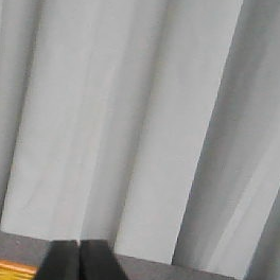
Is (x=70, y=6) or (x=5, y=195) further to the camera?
(x=5, y=195)

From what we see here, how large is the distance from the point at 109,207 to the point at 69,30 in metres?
0.294

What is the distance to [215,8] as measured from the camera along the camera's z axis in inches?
26.73

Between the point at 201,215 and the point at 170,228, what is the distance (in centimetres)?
5.7

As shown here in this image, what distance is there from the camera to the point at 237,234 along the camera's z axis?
0.825 meters

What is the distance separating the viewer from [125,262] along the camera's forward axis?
2.675 feet

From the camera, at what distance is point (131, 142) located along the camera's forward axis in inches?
31.04

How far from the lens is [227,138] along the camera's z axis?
31.05 inches

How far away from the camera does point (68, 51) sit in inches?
27.28

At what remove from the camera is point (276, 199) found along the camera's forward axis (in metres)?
0.852

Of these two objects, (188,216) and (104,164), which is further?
(188,216)

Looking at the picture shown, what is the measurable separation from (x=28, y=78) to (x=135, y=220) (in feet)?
0.889

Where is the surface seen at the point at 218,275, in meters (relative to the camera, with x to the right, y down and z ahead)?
(0.126, 0.218, 0.859)

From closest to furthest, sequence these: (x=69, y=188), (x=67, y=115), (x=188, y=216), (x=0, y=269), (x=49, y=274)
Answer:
(x=49, y=274) < (x=0, y=269) < (x=67, y=115) < (x=69, y=188) < (x=188, y=216)

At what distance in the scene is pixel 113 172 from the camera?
2.648ft

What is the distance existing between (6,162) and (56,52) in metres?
0.201

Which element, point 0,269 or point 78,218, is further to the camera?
point 78,218

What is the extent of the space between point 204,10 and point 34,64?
9.23 inches

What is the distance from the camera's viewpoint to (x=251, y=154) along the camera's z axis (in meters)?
0.771

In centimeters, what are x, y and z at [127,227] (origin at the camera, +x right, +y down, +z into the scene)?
(-1.9, 13.7, 81.5)

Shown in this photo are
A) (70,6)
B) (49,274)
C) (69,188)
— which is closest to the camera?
(49,274)

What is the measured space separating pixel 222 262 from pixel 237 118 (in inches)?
9.39

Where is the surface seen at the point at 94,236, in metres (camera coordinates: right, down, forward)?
(-0.075, 0.156, 0.844)
